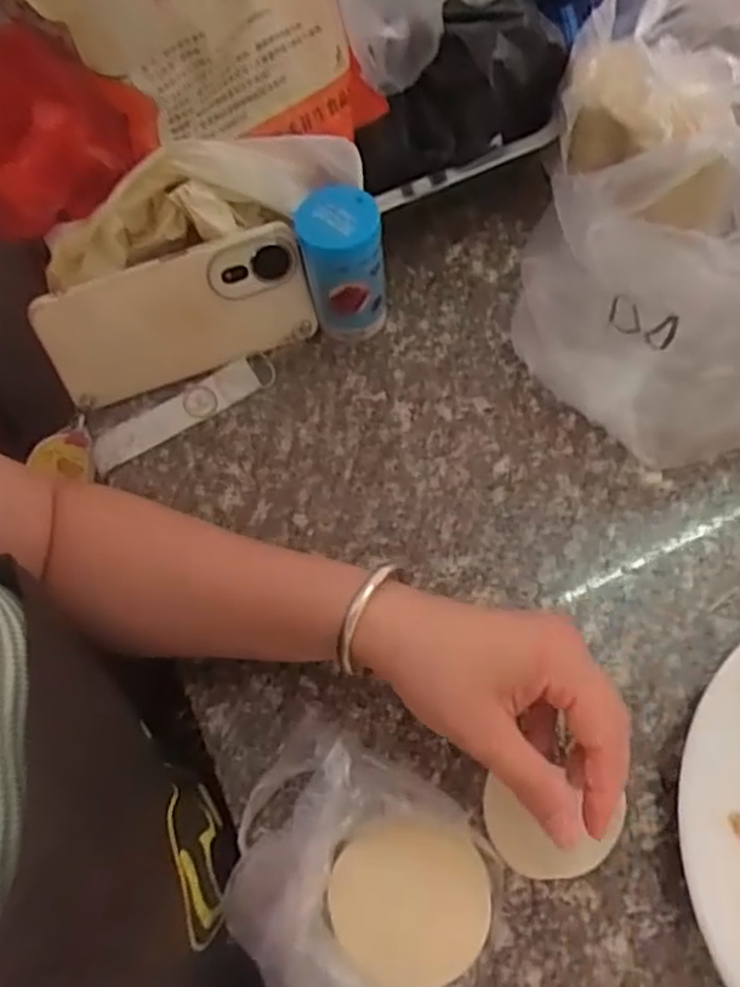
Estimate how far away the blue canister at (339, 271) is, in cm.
49.5
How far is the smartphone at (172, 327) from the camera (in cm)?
49.4
